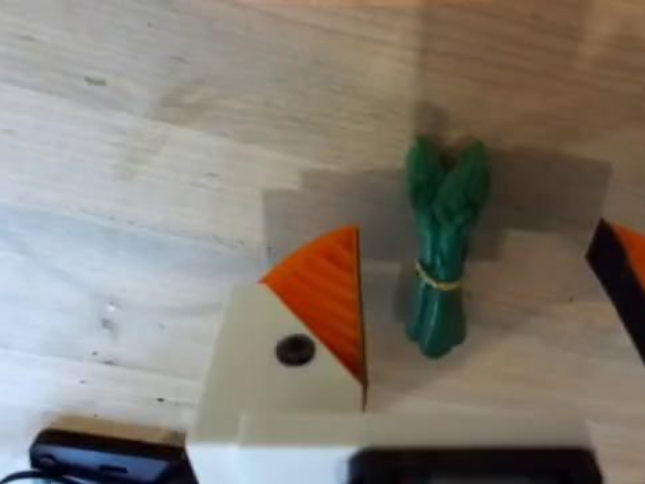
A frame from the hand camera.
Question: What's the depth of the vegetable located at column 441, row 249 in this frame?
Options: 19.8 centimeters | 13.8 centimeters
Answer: 19.8 centimeters

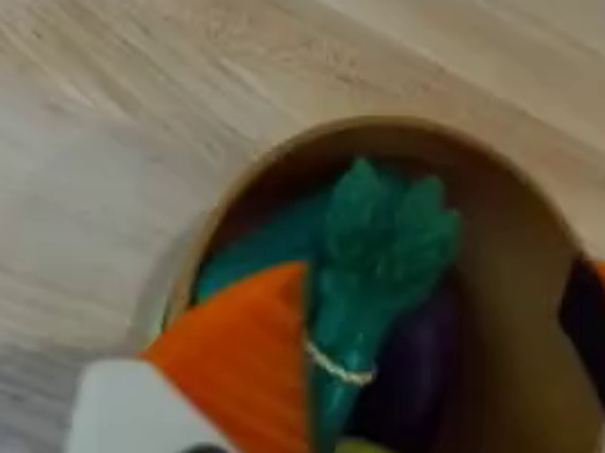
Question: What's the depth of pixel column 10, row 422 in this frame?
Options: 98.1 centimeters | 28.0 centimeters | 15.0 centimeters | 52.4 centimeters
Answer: 28.0 centimeters

